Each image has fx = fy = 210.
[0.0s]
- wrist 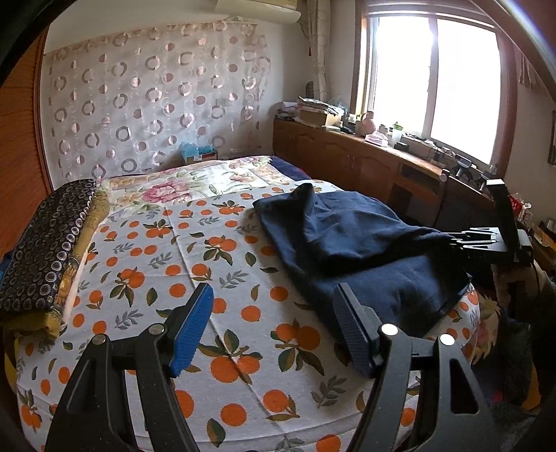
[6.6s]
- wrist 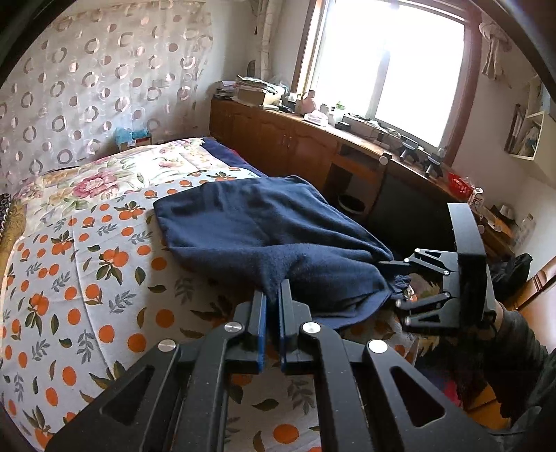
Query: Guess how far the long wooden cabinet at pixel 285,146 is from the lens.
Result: I'd say 150.3 cm.
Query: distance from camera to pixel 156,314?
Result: About 18.5 cm.
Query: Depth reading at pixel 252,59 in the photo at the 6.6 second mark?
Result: That's 168.5 cm.
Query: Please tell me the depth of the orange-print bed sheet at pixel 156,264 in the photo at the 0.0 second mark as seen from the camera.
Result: Its depth is about 25.2 cm.
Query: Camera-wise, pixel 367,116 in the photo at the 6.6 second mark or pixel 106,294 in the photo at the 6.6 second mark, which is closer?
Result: Pixel 106,294 in the photo at the 6.6 second mark sits closer.
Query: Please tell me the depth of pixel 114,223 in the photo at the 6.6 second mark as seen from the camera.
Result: Roughly 26.3 cm from the viewpoint.
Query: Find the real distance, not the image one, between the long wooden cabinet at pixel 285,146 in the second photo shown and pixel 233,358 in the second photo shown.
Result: Best guess: 160.1 cm.
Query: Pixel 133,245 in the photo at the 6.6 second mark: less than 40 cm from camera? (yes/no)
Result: Yes.
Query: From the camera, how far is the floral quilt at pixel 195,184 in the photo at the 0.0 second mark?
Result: 104.9 cm from the camera.
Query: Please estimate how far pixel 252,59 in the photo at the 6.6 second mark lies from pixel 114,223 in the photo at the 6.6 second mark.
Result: They're about 229.6 cm apart.
